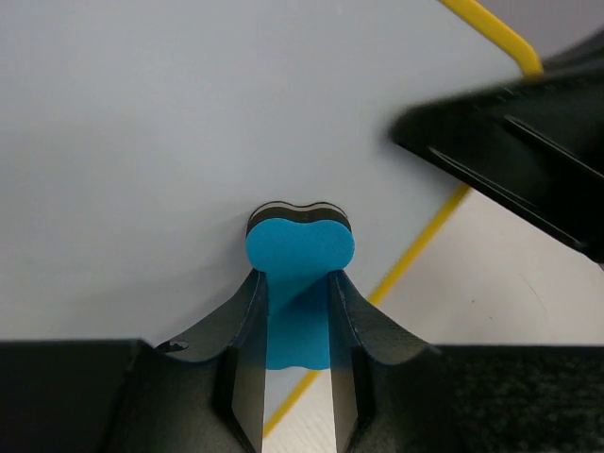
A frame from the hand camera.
The estimated depth of the white board at column 189, row 123 from the camera is 126 millimeters.
The distance between the lens and the spot at pixel column 486, row 94 is 128 millimeters.
Between the blue eraser at column 300, row 253 and the spot at pixel column 380, row 324, the greater distance from the camera belongs to the blue eraser at column 300, row 253.
The camera sees the spot at pixel column 422, row 24 at a depth of 125 millimeters.
From the viewpoint of this photo, the spot at pixel column 517, row 22 is 477 millimeters away.
Between the spot at pixel column 177, row 343 and the spot at pixel column 180, row 90, the greater distance from the camera belongs to the spot at pixel column 180, row 90.
The z-distance from the camera to the spot at pixel column 182, row 241 is 144 millimeters.
